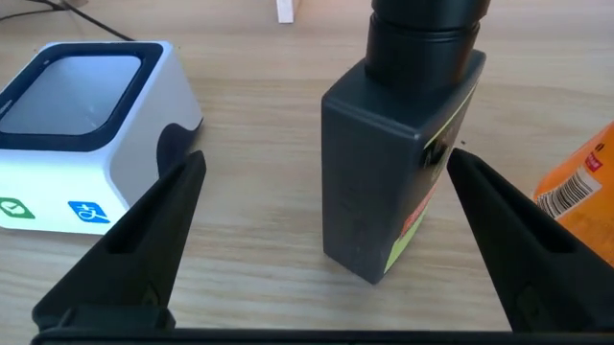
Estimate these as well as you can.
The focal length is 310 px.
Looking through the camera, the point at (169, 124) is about twenty centimetres away.
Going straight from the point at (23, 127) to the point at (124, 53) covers seven centimetres.
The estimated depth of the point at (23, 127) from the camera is seventeen centimetres.
